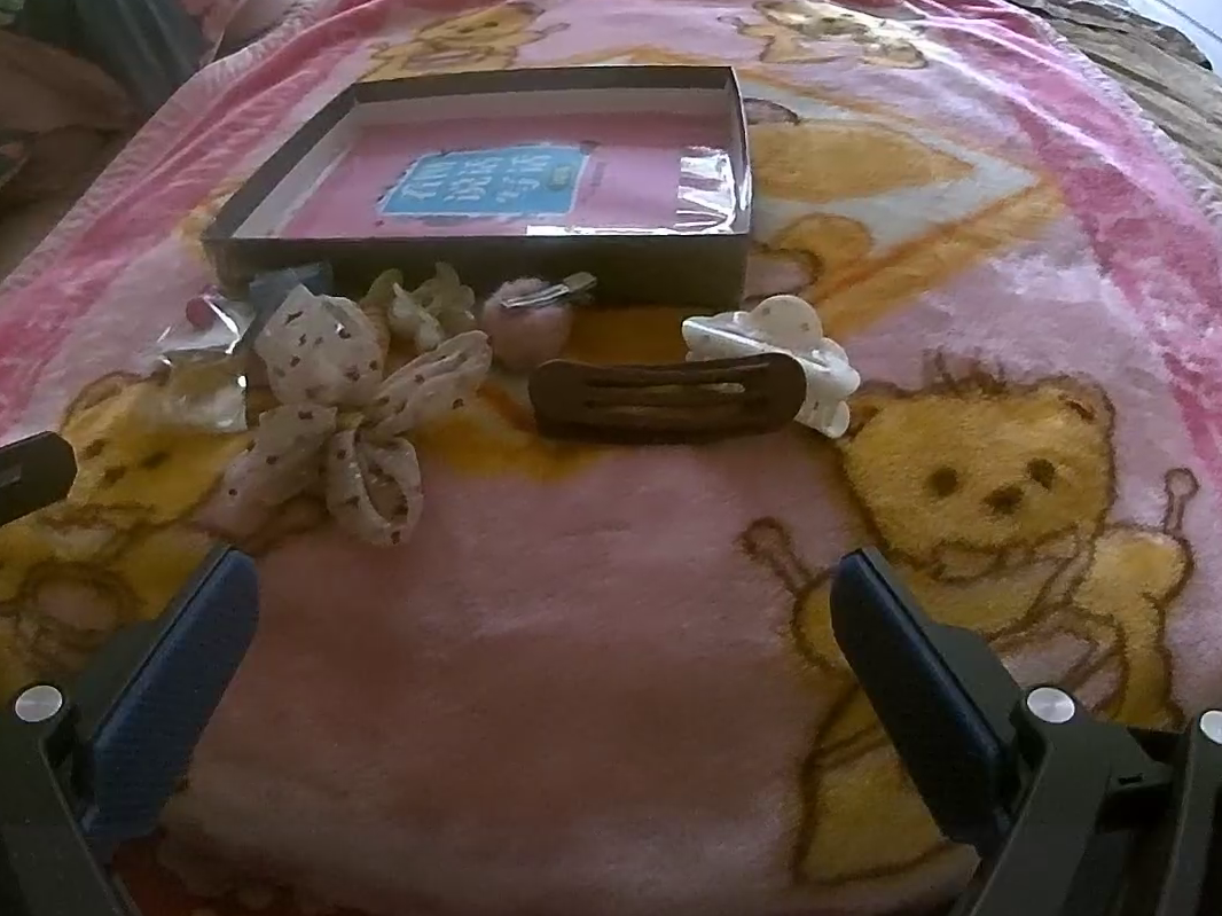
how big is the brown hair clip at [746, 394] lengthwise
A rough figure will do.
0.10 m

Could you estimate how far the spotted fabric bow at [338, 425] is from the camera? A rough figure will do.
0.27 m

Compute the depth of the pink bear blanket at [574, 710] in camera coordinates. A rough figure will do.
0.21 m

